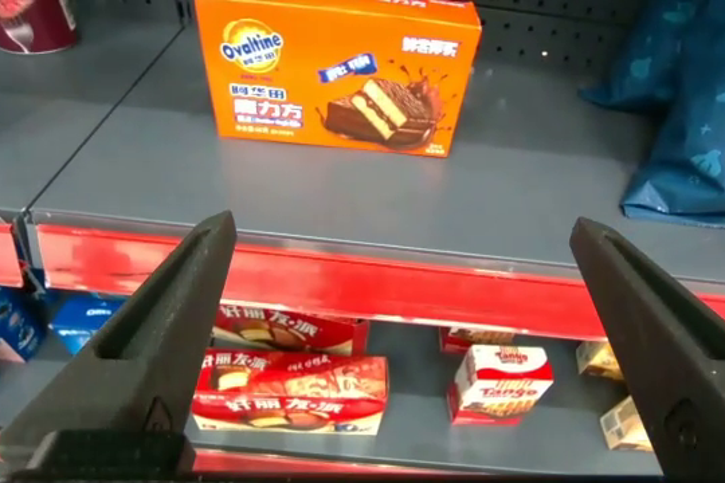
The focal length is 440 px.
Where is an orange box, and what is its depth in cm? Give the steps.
Position in the image: (340, 73)
Endpoints: (208, 78), (467, 78)
Apparent size = 467 − 208 = 259 px
Actual size ≈ 17.7 cm
Distance = focal length × actual size / apparent size = 440 × 17.7 / 259 = 30.1 cm
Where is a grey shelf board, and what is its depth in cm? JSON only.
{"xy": [479, 208], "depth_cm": 31.3}
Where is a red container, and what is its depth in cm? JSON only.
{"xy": [30, 26], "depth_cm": 37.4}
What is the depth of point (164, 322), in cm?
8.3
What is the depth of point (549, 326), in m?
0.288
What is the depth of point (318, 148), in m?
0.339
